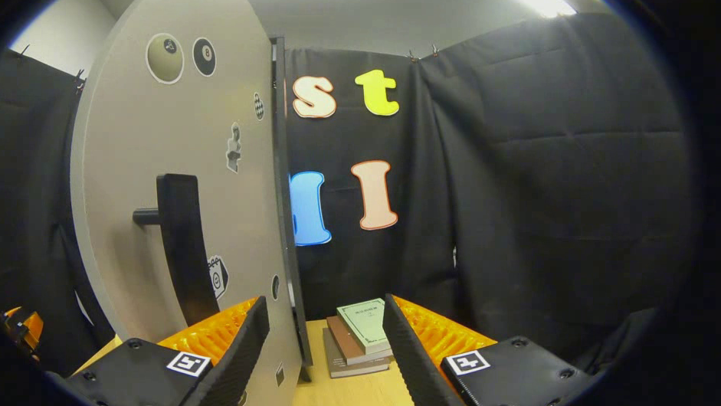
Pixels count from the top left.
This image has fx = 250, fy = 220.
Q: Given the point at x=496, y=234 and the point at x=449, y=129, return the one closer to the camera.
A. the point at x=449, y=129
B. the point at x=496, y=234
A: B
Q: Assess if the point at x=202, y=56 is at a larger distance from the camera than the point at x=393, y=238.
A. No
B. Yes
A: A
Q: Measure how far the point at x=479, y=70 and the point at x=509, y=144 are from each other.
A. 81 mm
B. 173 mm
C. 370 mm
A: C
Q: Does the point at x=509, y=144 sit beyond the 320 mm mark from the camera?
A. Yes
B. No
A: A
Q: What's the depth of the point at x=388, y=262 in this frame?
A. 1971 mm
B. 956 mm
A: B
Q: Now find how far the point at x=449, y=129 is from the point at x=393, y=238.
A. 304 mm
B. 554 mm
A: B
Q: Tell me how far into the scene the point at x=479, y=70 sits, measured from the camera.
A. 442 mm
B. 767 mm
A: B
